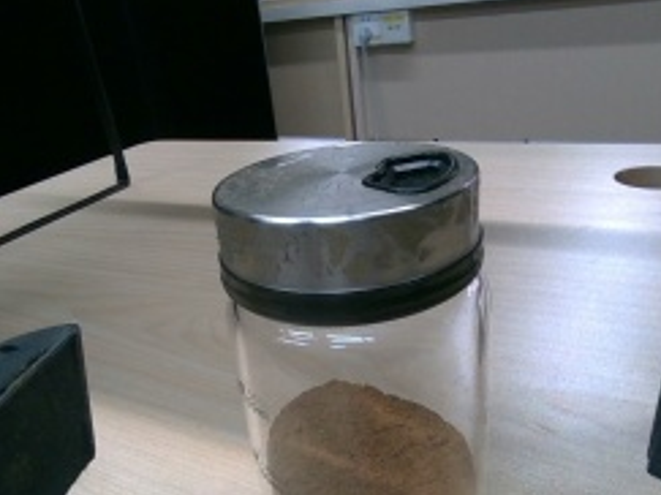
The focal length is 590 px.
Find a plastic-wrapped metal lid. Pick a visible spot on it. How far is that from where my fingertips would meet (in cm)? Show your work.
Where the fingertips would meet: at (358, 340), depth: about 11.2 cm
Plastic-wrapped metal lid: at (346, 218), depth: about 10.2 cm
Forward = object depth - fingertip depth = 10.2 - 11.2 = -1.0 cm
Right of the fingertips: about -0.3 cm
Down from the fingertips: about -2.1 cm
Total distance = sqrt(forward^2 + right^2 + down^2) = sqrt((-1.0)^2 + (-0.3)^2 + (-2.1)^2) = 2.3 cm
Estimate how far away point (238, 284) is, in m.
0.118
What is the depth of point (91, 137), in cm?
118.7
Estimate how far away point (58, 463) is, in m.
0.087
